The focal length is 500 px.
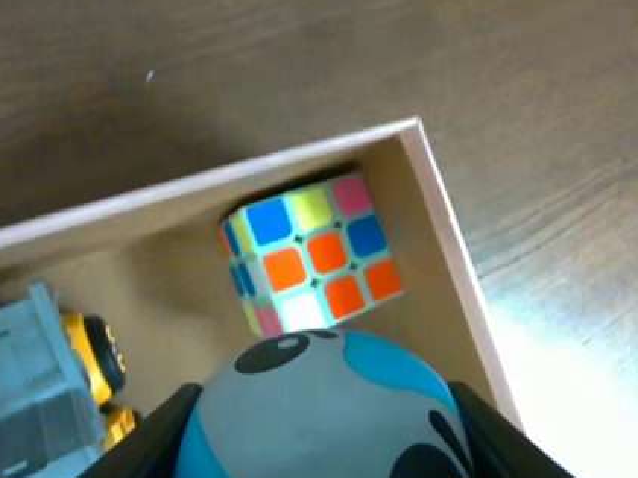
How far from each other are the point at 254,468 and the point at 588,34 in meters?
0.405

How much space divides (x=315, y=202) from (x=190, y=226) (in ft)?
0.240

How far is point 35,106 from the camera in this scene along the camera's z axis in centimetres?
22.6

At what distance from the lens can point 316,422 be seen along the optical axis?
72 millimetres

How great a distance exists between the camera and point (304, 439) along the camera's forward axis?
0.071m

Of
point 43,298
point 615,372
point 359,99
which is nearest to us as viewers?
point 43,298

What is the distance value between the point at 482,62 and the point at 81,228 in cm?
27.4

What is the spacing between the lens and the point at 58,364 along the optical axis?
158 millimetres

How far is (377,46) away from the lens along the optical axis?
294 millimetres

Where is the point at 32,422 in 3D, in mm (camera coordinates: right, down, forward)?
(-87, 56, 151)

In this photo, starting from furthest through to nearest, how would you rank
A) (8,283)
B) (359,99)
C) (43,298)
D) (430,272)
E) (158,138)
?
(359,99), (158,138), (8,283), (430,272), (43,298)

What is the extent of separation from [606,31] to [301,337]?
1.310ft

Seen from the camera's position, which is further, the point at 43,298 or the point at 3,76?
the point at 3,76

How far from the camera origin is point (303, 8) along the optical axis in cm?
28.0

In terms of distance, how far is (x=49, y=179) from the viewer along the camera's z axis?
22.4cm

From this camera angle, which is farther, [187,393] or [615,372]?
[615,372]

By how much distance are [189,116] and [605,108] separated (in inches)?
11.76

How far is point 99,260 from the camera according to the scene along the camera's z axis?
0.225 metres

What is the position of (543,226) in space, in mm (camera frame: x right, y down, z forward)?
(147, -8, 320)

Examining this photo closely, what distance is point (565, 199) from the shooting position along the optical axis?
1.085 feet

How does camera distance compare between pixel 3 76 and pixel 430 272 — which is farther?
pixel 3 76

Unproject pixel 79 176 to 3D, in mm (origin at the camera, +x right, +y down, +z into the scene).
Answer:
(-110, -29, 228)

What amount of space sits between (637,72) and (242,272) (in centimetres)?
35.3
